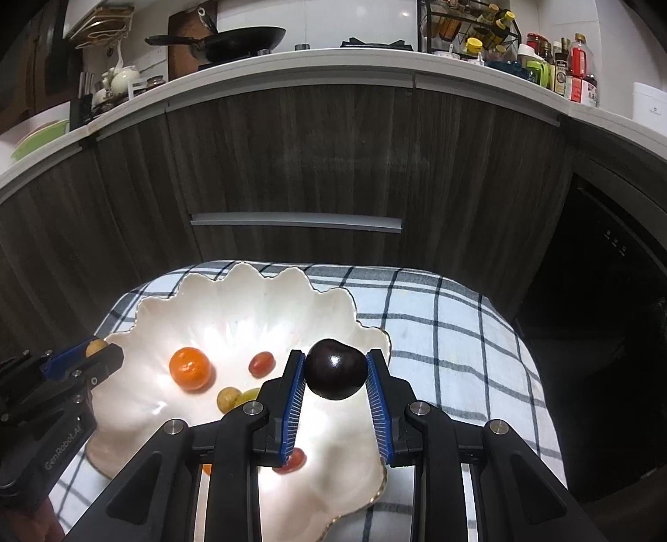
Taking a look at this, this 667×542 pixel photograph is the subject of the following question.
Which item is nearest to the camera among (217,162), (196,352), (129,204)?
(196,352)

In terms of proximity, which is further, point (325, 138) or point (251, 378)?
point (325, 138)

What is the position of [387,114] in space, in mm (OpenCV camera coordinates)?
(109, -319, 474)

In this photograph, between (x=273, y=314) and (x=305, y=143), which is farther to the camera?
(x=305, y=143)

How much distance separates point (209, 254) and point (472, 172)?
0.75m

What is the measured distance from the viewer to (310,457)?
0.18m

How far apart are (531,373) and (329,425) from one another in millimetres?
233

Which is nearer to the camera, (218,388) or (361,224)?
(218,388)

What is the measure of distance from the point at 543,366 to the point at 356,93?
0.80m

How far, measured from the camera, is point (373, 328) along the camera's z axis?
0.733 feet

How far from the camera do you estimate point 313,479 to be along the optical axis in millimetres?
165

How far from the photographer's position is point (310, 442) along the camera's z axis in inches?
7.70

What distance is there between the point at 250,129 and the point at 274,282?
429mm

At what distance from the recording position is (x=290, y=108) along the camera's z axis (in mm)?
491

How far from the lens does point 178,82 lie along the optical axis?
0.43 meters

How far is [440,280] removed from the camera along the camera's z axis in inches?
14.26

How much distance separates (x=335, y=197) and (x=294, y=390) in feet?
1.87

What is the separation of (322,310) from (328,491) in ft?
0.56

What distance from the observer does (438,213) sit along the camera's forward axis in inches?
23.24

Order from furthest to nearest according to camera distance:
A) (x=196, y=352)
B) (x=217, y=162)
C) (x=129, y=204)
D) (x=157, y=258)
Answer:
(x=157, y=258) > (x=129, y=204) > (x=217, y=162) > (x=196, y=352)

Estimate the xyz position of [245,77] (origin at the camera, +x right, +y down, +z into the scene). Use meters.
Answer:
(-0.186, -0.415, 0.444)

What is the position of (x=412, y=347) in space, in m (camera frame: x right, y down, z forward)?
(0.087, 0.083, 0.279)

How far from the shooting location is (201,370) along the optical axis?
224mm
